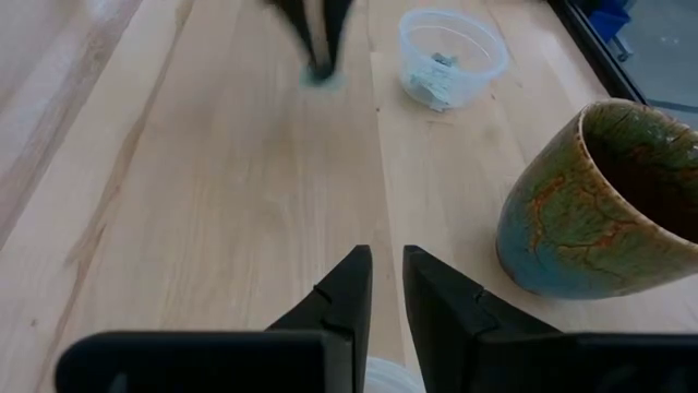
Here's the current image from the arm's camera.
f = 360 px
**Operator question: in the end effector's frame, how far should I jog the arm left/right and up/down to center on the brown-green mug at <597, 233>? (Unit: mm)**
Right by 110 mm, down by 21 mm.

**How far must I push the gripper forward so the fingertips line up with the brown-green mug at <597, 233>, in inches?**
About 2.4 in.

